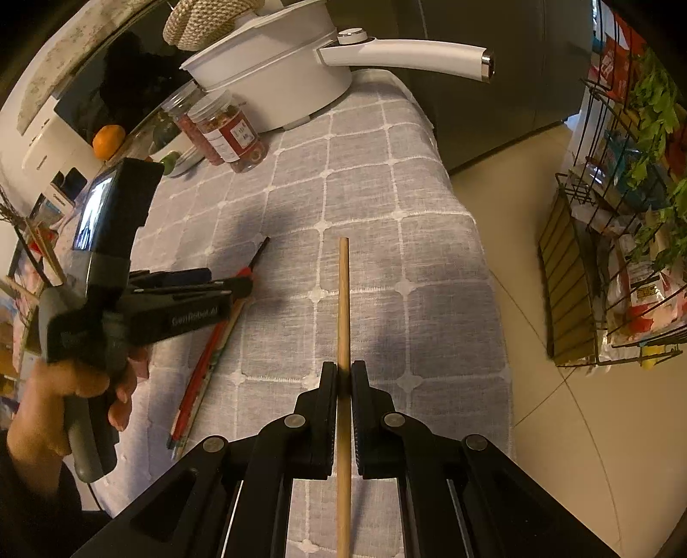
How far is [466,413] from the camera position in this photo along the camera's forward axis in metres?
0.150

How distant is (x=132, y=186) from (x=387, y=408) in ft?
0.519

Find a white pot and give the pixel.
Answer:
[275, 73]

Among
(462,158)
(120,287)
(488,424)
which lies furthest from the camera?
(462,158)

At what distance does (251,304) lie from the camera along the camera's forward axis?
9.18 inches

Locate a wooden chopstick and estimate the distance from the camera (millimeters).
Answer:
(344, 301), 139 millimeters

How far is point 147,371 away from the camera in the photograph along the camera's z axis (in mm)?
246

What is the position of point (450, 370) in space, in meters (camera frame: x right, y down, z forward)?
(0.071, 0.046, 0.164)

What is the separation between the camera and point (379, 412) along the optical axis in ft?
0.277

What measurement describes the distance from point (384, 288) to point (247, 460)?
0.159m

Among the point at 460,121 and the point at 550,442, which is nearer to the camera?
the point at 550,442

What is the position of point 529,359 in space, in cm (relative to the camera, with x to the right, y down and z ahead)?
(35.0, 10.9, 40.8)

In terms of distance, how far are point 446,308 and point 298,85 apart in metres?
0.323

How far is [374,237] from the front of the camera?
0.715ft

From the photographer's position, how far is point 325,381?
0.335 ft

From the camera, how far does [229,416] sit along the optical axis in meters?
0.200

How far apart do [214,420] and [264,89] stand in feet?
1.248

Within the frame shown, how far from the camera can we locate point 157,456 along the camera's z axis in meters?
0.204

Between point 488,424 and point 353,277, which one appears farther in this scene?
point 353,277
